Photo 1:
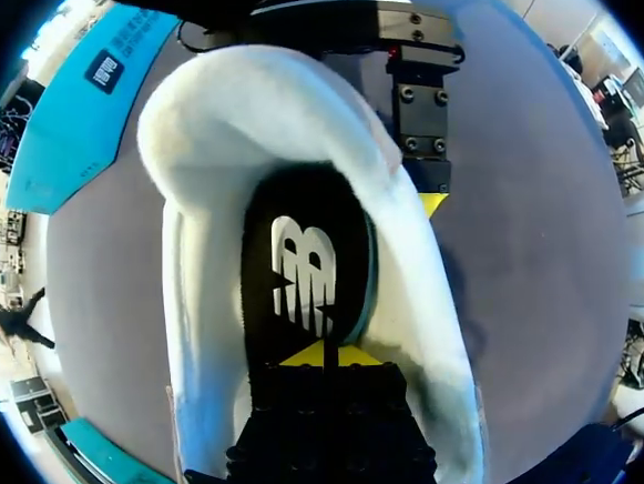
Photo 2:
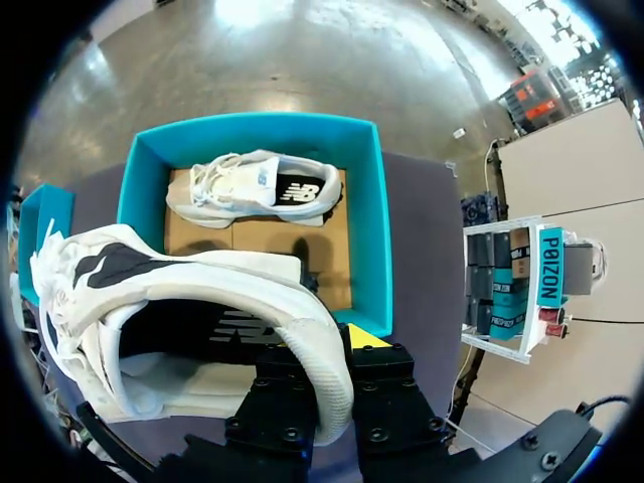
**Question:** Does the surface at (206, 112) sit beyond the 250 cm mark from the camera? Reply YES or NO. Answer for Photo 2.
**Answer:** NO

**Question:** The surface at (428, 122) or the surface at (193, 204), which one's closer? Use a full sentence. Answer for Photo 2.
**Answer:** Of the two, the surface at (193, 204) and the surface at (428, 122), the one nearest the camera is the surface at (193, 204).

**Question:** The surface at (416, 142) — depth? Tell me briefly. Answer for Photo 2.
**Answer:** The scene depth at the surface at (416, 142) is 144.3 cm.

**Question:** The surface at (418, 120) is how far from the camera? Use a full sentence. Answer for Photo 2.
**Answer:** Seen from the camera, the surface at (418, 120) lies at a depth of 147.4 cm.

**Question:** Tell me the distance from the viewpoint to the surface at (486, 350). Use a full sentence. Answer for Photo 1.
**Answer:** In camera coordinates, the surface at (486, 350) has a depth of 11.8 cm.

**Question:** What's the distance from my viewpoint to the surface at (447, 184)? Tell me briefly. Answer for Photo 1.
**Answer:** The surface at (447, 184) sits 8.2 cm from the camera.

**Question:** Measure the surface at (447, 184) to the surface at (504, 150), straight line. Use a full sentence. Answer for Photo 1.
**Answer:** Between the surface at (447, 184) and the surface at (504, 150), the distance is 11.5 cm.

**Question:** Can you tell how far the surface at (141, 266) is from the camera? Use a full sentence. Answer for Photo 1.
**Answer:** The estimated depth of the surface at (141, 266) from the camera is 15.8 cm.

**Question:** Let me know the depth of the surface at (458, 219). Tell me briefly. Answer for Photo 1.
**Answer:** The scene depth at the surface at (458, 219) is 13.1 cm.

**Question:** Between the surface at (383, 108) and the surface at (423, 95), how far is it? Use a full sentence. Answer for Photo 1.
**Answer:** The segment joining the surface at (423, 95) and the surface at (383, 108) has a length of 8.5 cm.

